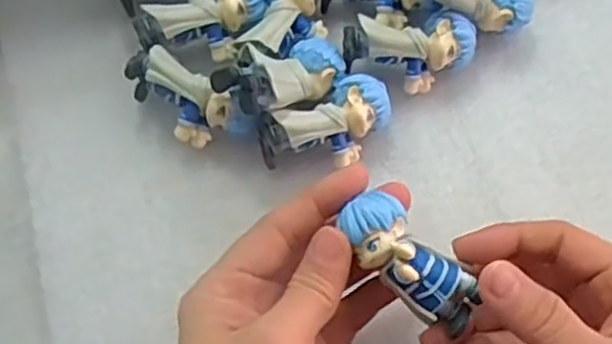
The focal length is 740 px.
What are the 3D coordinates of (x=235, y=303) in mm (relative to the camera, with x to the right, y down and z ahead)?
(-24, 46, 257)

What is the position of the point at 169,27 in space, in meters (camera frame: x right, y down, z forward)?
(-0.062, -0.066, 0.353)

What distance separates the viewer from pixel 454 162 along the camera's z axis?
1.148 feet

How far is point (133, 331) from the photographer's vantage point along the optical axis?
1.050 feet

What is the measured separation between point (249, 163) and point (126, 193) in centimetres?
5.8

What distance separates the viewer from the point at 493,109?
1.181ft

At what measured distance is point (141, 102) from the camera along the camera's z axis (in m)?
0.36

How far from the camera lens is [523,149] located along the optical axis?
35.1cm

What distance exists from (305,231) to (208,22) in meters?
0.13

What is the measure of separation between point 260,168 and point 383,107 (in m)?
0.07

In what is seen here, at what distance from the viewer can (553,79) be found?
365 mm

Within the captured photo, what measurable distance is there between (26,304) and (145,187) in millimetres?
72

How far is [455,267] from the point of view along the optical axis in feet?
0.89

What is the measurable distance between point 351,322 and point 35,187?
0.528 ft

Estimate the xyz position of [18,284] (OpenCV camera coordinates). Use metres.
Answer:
(-0.126, 0.050, 0.335)

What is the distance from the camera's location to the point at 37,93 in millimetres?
371

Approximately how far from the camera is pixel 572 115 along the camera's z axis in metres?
0.36
